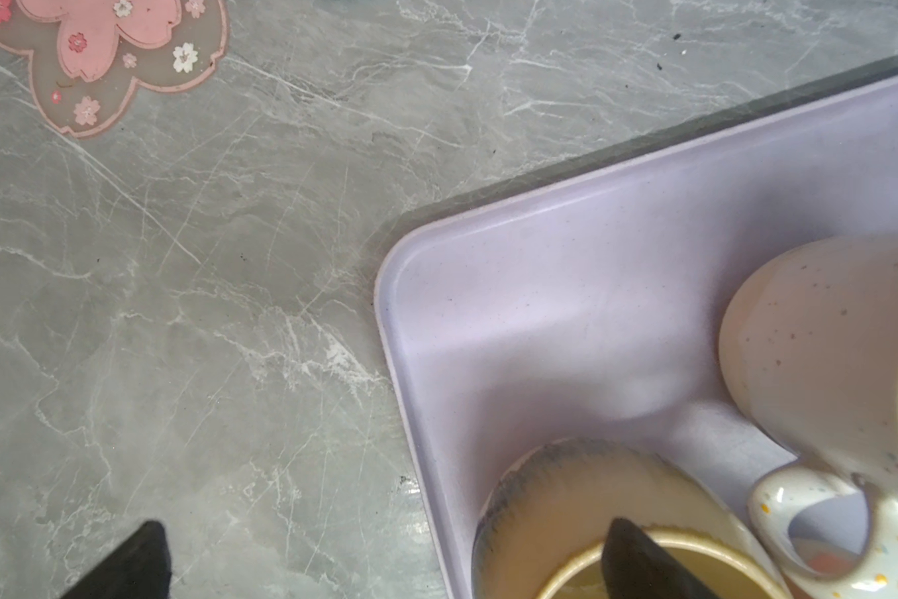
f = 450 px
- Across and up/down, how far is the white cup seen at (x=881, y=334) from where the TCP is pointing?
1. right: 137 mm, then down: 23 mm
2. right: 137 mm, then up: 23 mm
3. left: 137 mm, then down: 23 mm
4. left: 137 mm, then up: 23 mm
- 2
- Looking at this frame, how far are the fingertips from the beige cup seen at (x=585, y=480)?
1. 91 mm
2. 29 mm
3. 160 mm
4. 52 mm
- 1
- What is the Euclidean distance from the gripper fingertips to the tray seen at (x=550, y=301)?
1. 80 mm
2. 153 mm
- 2
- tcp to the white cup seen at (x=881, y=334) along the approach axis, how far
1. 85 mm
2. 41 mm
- 2
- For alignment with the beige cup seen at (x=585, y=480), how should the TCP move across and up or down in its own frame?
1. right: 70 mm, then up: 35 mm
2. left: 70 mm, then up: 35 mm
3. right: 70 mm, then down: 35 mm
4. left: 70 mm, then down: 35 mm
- 3
